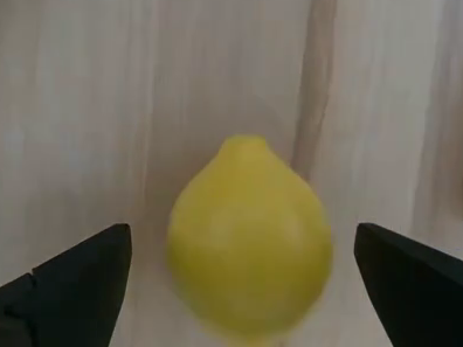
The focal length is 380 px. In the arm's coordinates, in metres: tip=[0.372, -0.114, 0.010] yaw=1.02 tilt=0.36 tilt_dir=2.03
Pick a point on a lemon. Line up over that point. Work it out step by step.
Lemon: pixel (249, 231)
Spot straight below the gripper: (247, 243)
Gap right in the picture: about -0.006 m
Gap up in the picture: about 0.008 m
Picture right, in the arm's axes = (cos(yaw), sin(yaw)) = (cos(1.02), sin(1.02)) = (0.523, 0.852)
Picture up, in the arm's axes = (-sin(yaw), cos(yaw)) = (-0.852, 0.523)
Move = gap right * picture right + gap up * picture up = -0.006 * (0.523, 0.852) + 0.008 * (-0.852, 0.523) = (-0.010, -0.001) m
New position = tip + move = (0.372, -0.114) + (-0.010, -0.001) = (0.362, -0.115) m
Length of the move = sqrt((-0.010)^2 + (-0.001)^2) = 0.010 m
Lined up before moving (within 0.02 m)? 0.010 < 0.02, so yes
